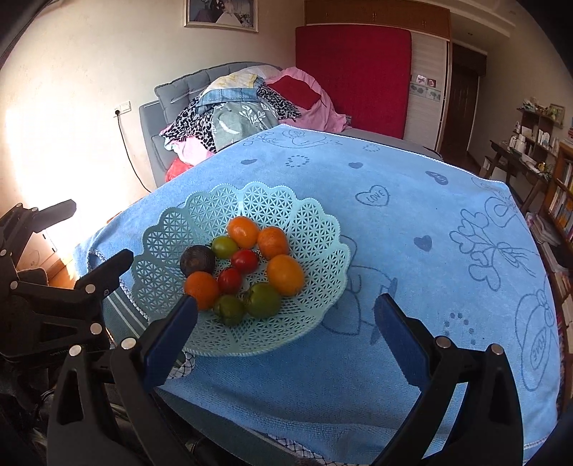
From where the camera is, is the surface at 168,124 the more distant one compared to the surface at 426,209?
yes

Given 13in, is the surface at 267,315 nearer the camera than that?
yes

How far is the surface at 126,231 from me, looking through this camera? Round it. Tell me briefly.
Estimated at 12in.

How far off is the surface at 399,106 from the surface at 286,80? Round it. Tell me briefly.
Just about 68in.

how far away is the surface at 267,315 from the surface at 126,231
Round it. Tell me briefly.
About 11in.

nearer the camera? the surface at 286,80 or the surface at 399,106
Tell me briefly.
I'd say the surface at 286,80.

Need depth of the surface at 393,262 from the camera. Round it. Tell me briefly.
10in from the camera.

